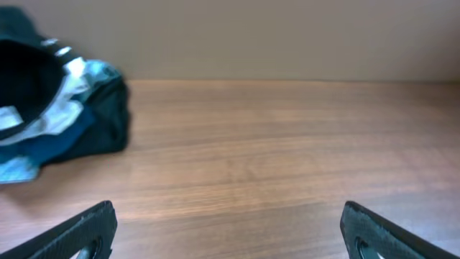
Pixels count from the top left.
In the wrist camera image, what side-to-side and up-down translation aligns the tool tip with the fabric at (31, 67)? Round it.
Left 27 centimetres, up 1 centimetre.
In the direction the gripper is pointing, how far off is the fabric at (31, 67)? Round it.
25 centimetres.
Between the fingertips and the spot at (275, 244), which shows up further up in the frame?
The fingertips are further up in the frame.
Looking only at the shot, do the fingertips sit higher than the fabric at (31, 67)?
No.
